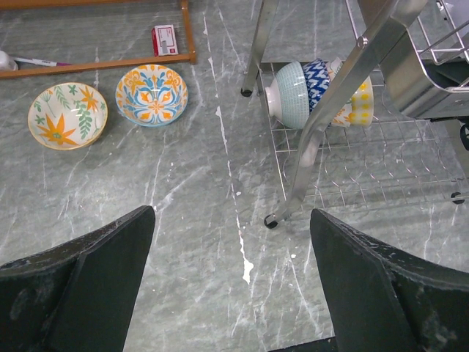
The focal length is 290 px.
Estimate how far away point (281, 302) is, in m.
0.464
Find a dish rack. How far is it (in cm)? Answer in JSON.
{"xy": [398, 161], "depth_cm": 57.1}
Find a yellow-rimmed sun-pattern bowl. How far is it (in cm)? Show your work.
Pixel: (67, 116)
Edge pixels: (67, 83), (67, 149)
Span in pixels = 149 - 83 = 66 px
Physical span ≈ 11.3 cm
Distance from the camera = focal length * physical span / span in pixels = 290 * 11.3 / 66 = 49.7 cm
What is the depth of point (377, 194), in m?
0.543
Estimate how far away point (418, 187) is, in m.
0.559
